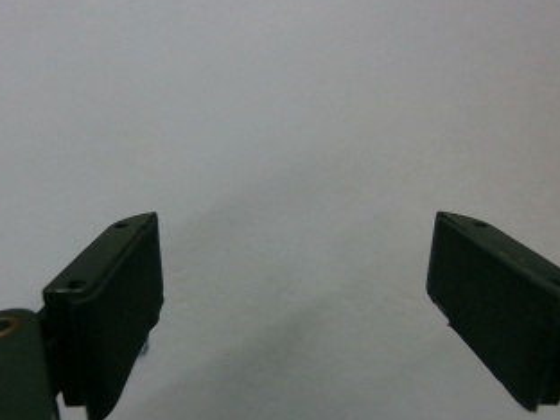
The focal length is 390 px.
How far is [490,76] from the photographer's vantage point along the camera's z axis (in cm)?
21.7

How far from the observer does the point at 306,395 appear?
0.134 metres

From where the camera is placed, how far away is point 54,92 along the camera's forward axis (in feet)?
0.731

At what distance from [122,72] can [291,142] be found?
0.117 m

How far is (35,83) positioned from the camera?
0.748ft

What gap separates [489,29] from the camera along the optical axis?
24.0 centimetres

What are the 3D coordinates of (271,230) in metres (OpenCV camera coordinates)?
(-0.004, 0.009, 0.169)

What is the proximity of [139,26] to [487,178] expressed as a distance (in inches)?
9.08

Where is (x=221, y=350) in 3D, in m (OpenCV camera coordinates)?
(-0.021, 0.052, 0.142)

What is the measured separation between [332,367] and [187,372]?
0.170ft

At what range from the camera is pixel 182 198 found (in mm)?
179

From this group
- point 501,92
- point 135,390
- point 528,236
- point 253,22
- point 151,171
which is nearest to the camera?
point 135,390

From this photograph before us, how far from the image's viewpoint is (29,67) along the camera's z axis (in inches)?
9.32

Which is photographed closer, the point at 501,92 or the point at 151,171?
the point at 151,171

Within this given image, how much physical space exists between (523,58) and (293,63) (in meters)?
0.130

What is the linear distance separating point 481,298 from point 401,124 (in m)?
0.133

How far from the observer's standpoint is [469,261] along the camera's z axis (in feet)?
0.284

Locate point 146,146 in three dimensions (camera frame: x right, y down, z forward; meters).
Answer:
(-0.069, -0.033, 0.197)

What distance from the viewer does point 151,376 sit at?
138 millimetres

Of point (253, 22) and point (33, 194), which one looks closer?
point (33, 194)

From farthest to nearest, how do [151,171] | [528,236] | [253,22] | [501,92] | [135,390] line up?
[253,22]
[501,92]
[151,171]
[528,236]
[135,390]

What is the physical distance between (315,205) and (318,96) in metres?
0.071

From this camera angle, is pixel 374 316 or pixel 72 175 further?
pixel 72 175
